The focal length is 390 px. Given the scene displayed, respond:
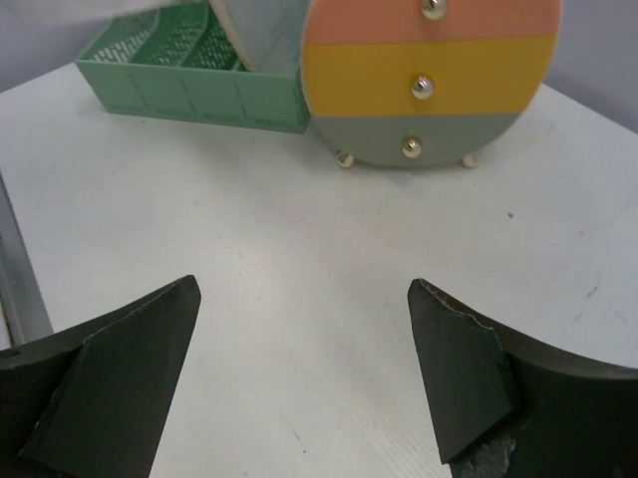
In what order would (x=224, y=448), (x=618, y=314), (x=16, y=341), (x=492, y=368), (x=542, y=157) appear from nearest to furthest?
(x=492, y=368) < (x=224, y=448) < (x=618, y=314) < (x=16, y=341) < (x=542, y=157)

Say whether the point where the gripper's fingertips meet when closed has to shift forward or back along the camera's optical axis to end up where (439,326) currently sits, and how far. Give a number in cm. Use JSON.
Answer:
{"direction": "back", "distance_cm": 3.4}

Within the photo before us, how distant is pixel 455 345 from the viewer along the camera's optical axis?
0.102m

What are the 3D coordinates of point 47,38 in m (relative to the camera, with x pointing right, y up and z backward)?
(-0.475, 0.361, -0.675)

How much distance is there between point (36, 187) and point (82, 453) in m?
0.583

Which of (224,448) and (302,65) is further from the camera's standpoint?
(302,65)

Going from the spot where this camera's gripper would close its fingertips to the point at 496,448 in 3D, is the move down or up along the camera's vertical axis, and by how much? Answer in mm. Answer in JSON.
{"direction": "down", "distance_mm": 25}

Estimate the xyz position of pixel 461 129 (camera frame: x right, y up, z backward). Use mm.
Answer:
(151, 123, -414)

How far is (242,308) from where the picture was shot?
0.409m

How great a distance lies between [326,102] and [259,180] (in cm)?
14.8

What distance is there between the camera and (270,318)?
1.311 feet

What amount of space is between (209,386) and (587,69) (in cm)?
60.0

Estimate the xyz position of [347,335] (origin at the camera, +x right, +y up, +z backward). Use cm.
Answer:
(2.7, -8.8, -38.2)

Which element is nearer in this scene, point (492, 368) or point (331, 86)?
point (492, 368)

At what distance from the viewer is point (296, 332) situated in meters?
0.389

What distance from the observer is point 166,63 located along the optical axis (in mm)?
600

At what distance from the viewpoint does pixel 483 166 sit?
48.2cm

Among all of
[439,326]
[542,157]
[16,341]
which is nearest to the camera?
[439,326]

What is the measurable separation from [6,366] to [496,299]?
0.398 m

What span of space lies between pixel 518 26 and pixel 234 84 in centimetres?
32.6

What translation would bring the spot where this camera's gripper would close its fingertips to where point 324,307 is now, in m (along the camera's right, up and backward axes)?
(0.012, -0.047, -0.252)

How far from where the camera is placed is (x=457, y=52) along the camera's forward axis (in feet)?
1.125

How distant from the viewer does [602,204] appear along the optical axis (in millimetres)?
437

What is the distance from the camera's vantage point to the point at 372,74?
0.369 meters

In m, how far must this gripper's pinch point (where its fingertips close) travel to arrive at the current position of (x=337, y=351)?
0.242

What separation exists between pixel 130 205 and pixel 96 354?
1.534ft

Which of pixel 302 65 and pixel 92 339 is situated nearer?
pixel 92 339
